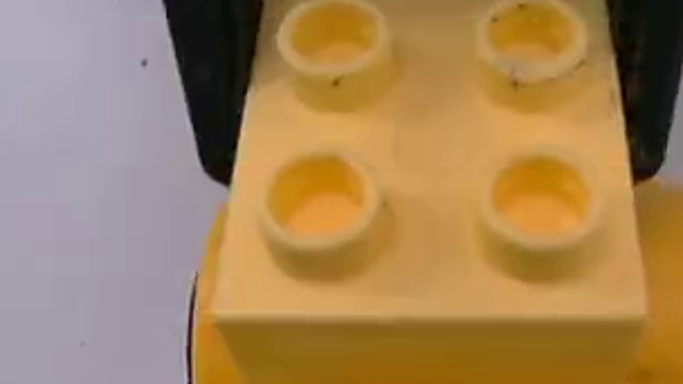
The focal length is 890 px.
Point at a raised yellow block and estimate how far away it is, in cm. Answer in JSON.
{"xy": [432, 149], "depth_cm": 7.0}
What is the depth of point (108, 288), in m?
0.129
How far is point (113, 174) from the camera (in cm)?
14.2
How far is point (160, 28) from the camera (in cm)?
16.4
